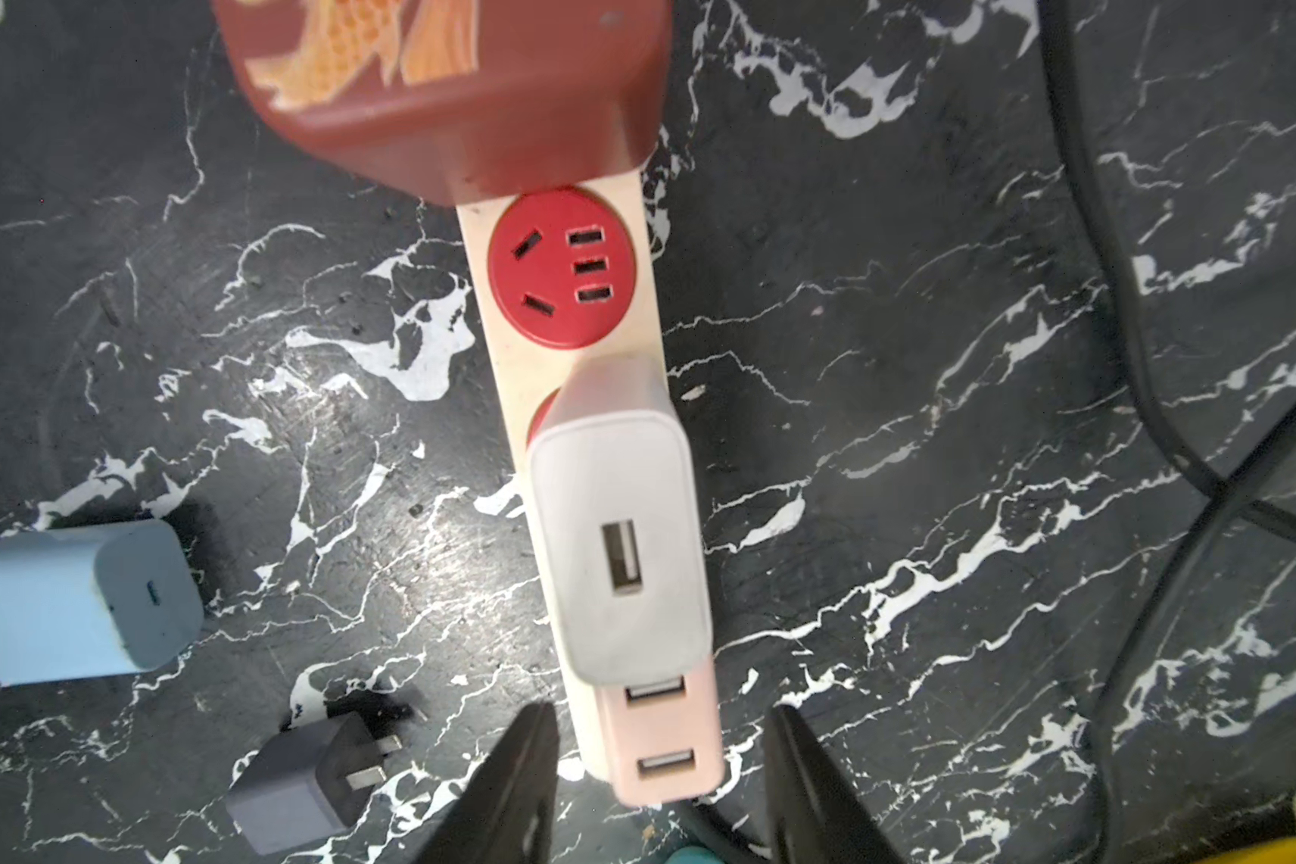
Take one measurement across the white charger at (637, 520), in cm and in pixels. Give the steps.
True size ~ 2.6 cm
Endpoints: (535, 535), (698, 512)
Apparent size = sqrt((698 - 535)**2 + (535 - 512)**2) = 165 px
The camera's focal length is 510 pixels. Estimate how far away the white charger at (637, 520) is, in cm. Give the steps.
Depth = focal length * true size / apparent size = 510 * 2.6 / 165 = 8.0 cm
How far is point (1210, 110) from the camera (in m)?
0.15
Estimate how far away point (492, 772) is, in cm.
7.5
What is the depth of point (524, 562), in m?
0.18
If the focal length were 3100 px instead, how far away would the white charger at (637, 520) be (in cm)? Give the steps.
Depth = focal length * true size / apparent size = 3100 * 2.6 / 165 = 48.8 cm
